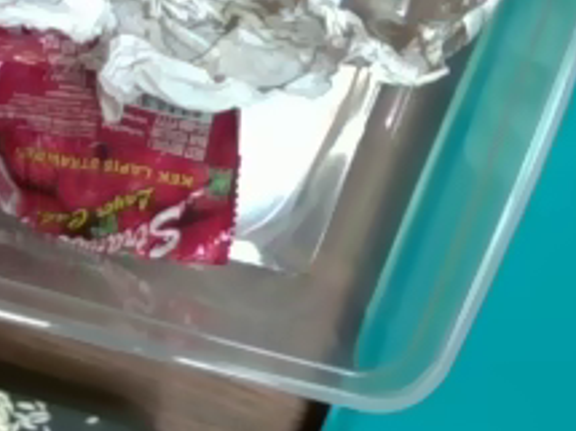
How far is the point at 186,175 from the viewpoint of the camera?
272mm

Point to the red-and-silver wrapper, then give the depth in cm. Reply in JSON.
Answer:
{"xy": [38, 164], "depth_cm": 27.3}

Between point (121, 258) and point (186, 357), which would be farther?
point (121, 258)

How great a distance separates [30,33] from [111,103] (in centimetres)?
3.1

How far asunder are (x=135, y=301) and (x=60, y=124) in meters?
0.067

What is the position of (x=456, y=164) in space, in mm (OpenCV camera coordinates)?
(62, -19, 320)

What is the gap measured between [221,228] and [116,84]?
5.3cm

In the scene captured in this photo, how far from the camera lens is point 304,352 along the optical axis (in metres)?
0.329

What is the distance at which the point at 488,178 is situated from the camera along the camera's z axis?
0.775 feet

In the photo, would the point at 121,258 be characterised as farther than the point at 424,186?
No

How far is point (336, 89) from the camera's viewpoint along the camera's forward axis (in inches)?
12.36

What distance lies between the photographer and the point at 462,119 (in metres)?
0.320

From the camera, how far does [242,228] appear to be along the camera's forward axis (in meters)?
0.314

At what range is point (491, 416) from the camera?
35.4 centimetres

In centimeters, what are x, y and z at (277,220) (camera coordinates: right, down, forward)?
(-0.4, 0.2, 31.9)

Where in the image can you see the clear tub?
[534, 111]

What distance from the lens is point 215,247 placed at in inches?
10.55

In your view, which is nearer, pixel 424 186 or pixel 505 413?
pixel 424 186

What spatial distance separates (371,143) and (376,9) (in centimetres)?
4.8
